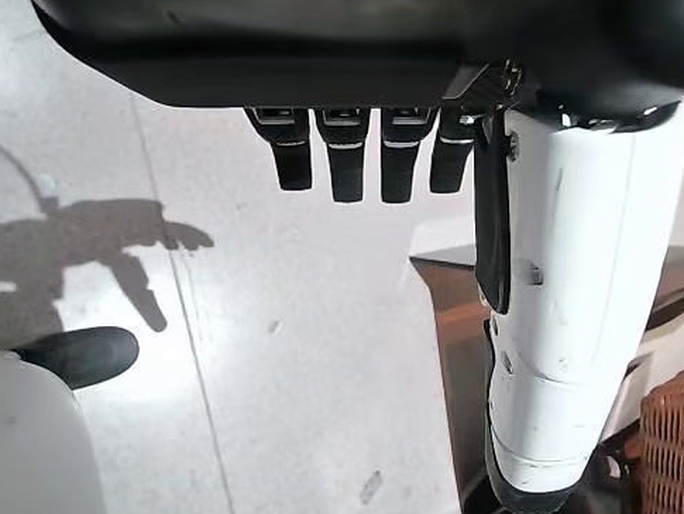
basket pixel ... 681,441
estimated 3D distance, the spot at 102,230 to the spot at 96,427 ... 22.9 cm
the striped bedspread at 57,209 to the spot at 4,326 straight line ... Not in this picture
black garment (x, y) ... Not found
